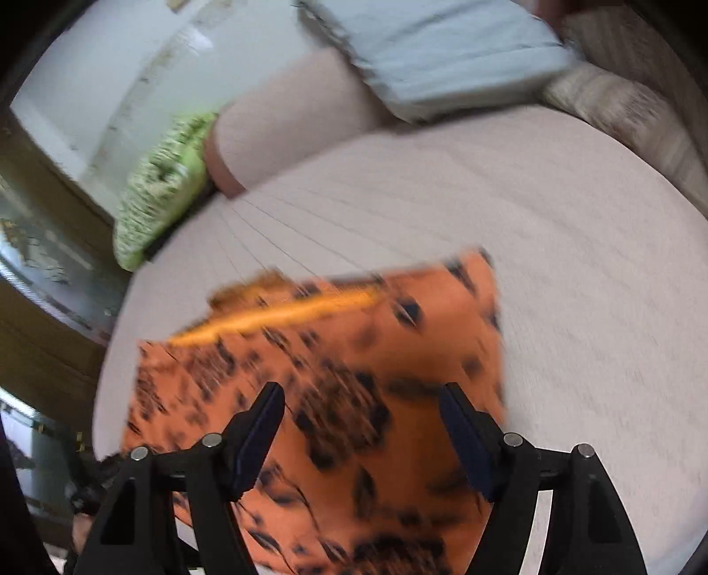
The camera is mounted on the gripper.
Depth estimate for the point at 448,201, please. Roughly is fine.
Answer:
29 centimeters
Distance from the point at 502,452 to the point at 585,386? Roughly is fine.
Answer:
14 centimeters
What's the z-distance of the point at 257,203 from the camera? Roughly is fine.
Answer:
51 centimeters
